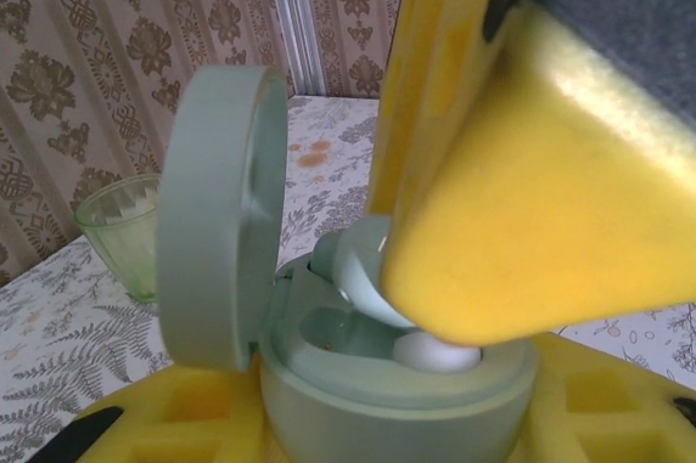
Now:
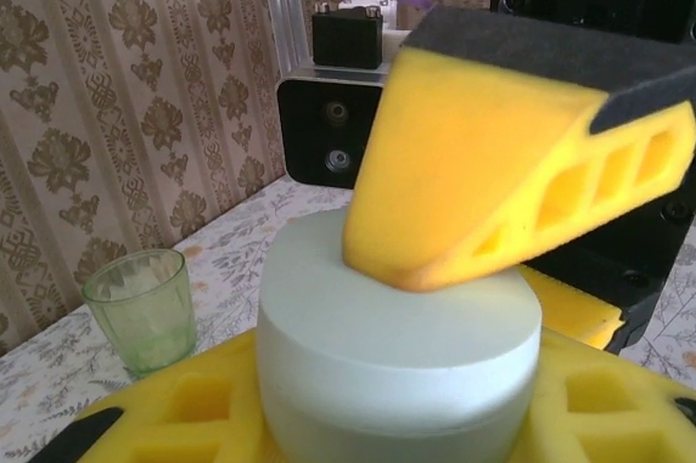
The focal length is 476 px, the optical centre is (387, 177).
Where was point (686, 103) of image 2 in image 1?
moved
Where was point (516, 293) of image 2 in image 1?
moved
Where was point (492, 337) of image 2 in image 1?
moved
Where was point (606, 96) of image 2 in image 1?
moved
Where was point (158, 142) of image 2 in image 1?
[147, 67]
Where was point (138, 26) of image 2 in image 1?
out of view
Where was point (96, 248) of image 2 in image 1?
[91, 178]
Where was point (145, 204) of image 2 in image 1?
[138, 133]
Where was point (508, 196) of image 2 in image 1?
moved
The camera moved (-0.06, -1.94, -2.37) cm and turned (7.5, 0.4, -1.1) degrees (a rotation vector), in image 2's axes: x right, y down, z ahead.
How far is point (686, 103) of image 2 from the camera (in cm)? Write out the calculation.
In image 1: it moved, so can't triangulate
Depth by eye ≈ 7.3 cm
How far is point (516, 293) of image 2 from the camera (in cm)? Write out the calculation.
In image 1: it moved, so can't triangulate
Depth by eye ≈ 6.7 cm
